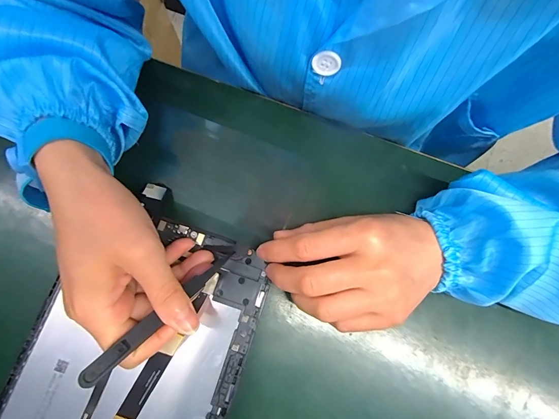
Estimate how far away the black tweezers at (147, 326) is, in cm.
20.5
